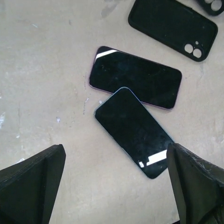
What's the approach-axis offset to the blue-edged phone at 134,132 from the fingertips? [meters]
Approximately 0.11 meters.

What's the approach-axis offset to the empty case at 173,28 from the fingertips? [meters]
Approximately 0.26 meters.

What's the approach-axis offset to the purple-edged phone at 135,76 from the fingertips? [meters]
Approximately 0.18 meters.

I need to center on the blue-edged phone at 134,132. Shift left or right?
Going by the photo, right.

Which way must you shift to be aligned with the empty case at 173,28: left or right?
Right, that's it.

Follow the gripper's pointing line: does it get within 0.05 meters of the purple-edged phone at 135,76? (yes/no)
No

